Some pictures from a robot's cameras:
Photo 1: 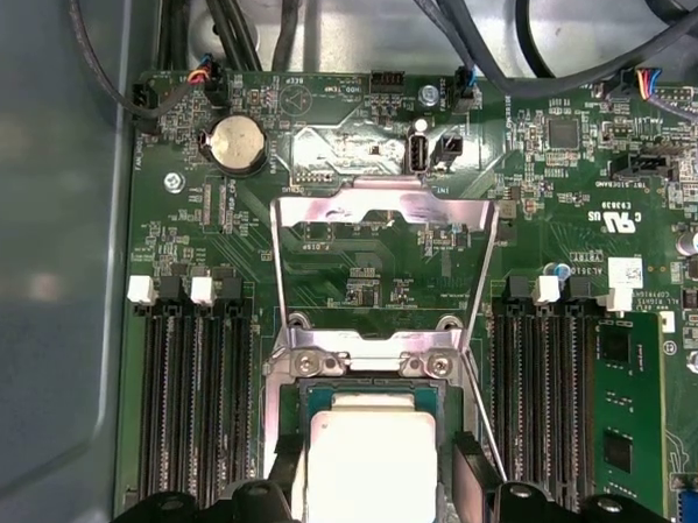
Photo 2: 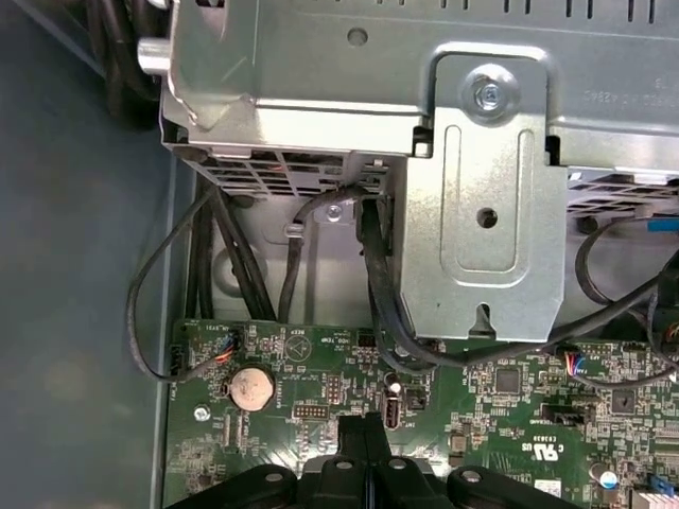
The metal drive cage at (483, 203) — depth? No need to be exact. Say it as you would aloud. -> Twelve centimetres.
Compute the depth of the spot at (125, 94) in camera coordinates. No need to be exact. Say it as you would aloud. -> Thirteen centimetres.
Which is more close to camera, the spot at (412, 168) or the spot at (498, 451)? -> The spot at (412, 168).
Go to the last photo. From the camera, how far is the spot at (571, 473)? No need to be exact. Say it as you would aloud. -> Twenty centimetres.
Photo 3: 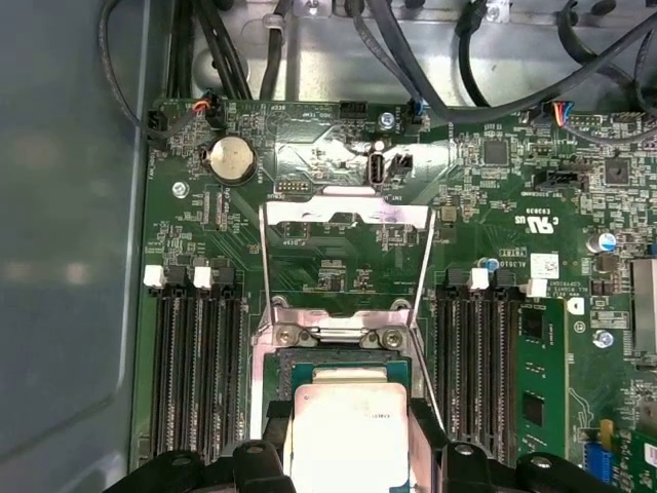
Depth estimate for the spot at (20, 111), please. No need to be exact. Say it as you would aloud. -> Eleven centimetres.
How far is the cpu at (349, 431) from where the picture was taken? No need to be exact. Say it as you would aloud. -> Fifteen centimetres.
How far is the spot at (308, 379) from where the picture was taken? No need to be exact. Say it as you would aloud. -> Fifteen centimetres.
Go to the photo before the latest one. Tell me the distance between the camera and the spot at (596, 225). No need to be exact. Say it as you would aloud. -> Twenty-two centimetres.
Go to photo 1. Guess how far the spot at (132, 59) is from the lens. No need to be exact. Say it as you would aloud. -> Seventeen centimetres.
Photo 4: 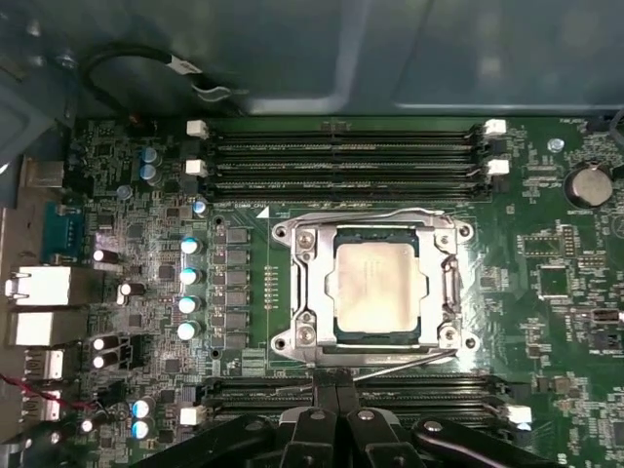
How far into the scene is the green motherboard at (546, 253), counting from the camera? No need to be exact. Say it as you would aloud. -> Twenty centimetres.
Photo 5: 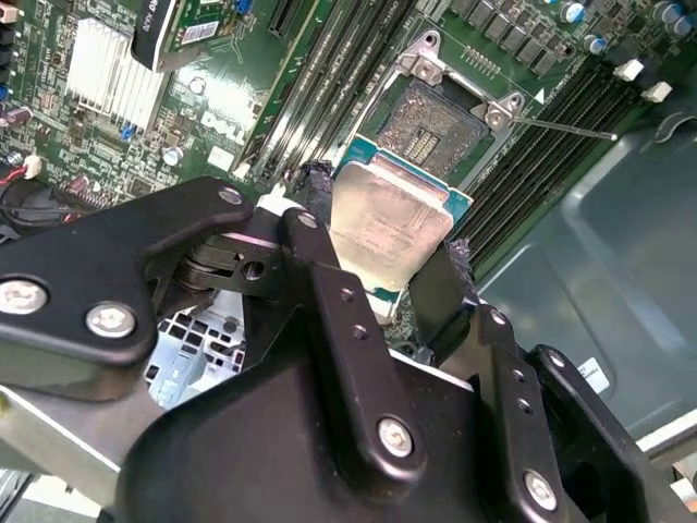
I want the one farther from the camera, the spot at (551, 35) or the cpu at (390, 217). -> The spot at (551, 35).
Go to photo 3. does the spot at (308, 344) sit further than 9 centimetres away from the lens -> Yes.
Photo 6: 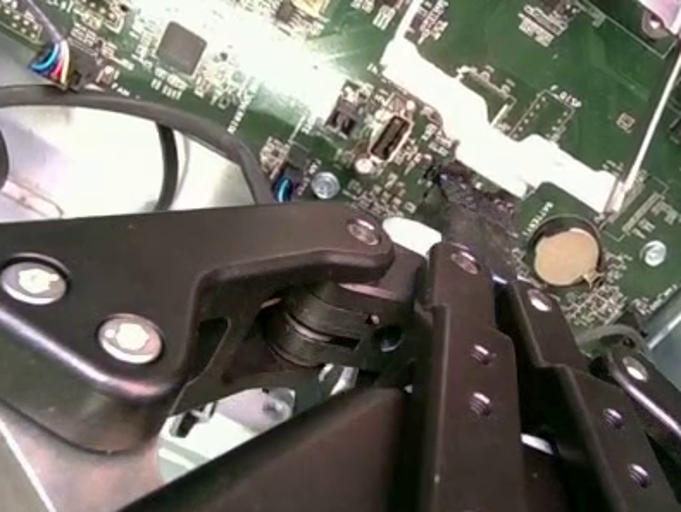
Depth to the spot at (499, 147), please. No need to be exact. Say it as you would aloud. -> Fourteen centimetres.
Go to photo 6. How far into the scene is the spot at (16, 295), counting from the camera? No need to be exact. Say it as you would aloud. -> Seven centimetres.
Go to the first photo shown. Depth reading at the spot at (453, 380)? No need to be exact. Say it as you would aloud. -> Sixteen centimetres.
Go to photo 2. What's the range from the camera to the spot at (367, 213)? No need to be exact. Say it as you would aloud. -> Fourteen centimetres.
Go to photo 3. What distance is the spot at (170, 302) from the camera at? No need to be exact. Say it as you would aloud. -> Eighteen centimetres.
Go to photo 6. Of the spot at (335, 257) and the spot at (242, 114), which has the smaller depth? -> The spot at (335, 257).
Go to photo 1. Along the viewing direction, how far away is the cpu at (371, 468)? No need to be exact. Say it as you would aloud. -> Fifteen centimetres.
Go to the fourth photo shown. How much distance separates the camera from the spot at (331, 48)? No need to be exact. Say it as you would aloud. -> Fifteen centimetres.
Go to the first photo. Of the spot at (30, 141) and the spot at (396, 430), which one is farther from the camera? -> The spot at (396, 430).
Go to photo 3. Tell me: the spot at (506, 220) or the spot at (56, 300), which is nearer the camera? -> The spot at (56, 300).
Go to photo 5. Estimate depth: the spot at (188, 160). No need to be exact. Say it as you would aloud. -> Twenty-six centimetres.
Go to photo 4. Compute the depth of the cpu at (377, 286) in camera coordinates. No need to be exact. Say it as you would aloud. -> Nineteen centimetres.
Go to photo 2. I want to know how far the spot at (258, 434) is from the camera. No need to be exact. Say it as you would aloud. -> Twenty centimetres.
